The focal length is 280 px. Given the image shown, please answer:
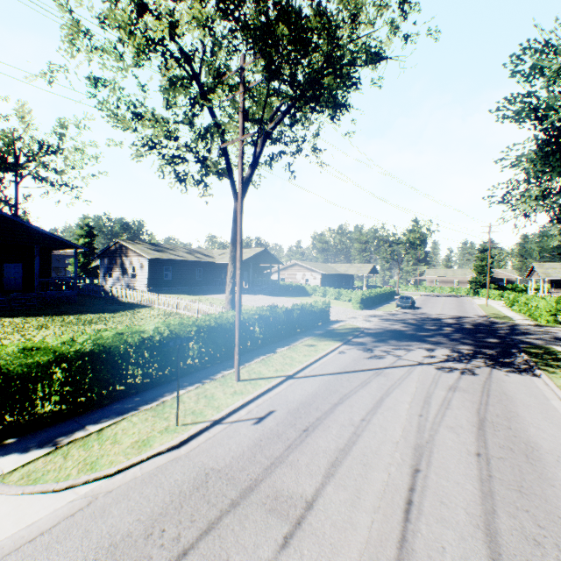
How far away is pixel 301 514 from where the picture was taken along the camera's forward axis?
4.83m

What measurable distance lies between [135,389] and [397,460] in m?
8.10

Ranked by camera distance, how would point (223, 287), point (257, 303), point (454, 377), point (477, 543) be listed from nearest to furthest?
point (477, 543) < point (454, 377) < point (257, 303) < point (223, 287)

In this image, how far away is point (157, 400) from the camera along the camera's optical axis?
878 centimetres

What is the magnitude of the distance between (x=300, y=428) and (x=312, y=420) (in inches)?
22.2

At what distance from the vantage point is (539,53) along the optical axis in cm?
944

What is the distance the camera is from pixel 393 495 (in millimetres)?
5270

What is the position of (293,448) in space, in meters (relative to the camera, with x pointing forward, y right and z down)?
(6.66, 0.30, 3.98)

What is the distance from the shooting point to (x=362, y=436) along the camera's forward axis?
23.7ft

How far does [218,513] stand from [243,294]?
33.6 metres

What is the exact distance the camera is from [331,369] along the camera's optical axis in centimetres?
1231

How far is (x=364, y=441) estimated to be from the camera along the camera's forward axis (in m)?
6.98

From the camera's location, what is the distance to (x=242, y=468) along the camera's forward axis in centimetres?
594

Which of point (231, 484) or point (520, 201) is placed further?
point (520, 201)

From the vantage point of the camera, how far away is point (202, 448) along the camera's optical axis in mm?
6602

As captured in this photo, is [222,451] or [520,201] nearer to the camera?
[222,451]

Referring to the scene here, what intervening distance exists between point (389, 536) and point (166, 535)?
3.50 metres

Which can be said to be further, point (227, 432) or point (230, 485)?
point (227, 432)

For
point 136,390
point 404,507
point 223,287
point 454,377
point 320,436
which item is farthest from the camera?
point 223,287

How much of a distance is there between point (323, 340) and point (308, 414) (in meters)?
9.12

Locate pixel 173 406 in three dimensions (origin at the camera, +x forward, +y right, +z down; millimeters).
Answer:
(8391, -3212, 3763)

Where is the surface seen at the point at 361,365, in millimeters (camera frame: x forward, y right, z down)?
(12984, 3753, 3916)

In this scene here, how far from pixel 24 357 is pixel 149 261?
86.3 ft
